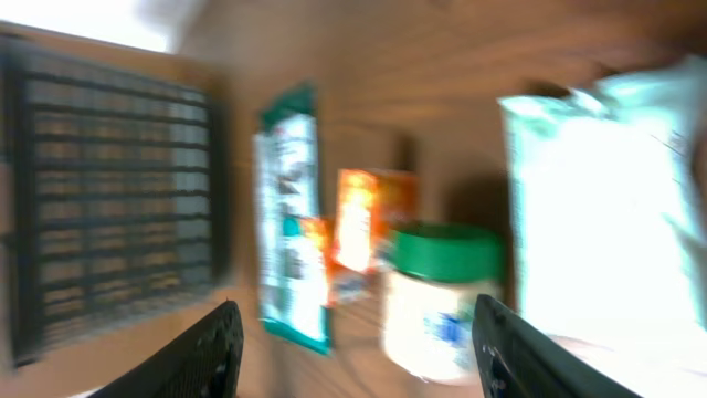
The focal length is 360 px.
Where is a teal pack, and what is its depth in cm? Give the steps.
Location: (293, 313)
Edge pixels: (281, 96), (296, 342)
Span in pixels = sqrt((296 - 281)^2 + (342 - 96)^2) = 246 px
Real span: about 29.8 cm
Distance from the camera = focal length * real span / span in pixels = 360 * 29.8 / 246 = 43.6 cm
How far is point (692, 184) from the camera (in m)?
0.16
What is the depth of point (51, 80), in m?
0.43
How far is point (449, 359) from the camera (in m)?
0.20
